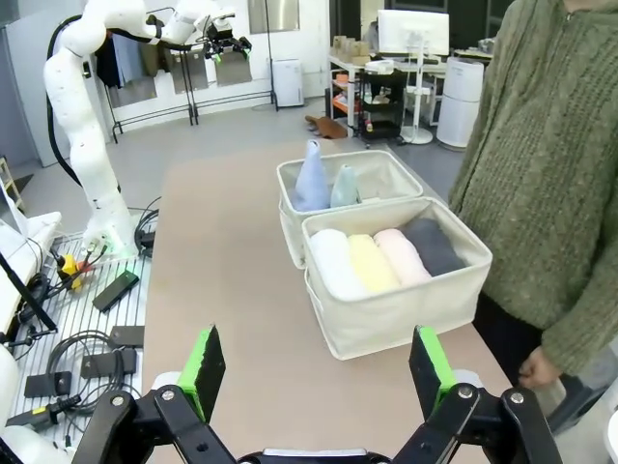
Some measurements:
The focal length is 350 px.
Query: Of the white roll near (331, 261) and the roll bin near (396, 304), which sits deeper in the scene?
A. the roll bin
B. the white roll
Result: B
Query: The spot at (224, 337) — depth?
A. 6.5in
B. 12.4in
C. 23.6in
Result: C
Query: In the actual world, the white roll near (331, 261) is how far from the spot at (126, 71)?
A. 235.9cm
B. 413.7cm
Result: B
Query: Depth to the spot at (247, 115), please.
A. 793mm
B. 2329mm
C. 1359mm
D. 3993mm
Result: D
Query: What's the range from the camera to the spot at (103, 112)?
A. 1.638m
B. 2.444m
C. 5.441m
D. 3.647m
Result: D
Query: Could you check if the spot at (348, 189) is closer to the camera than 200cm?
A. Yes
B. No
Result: A
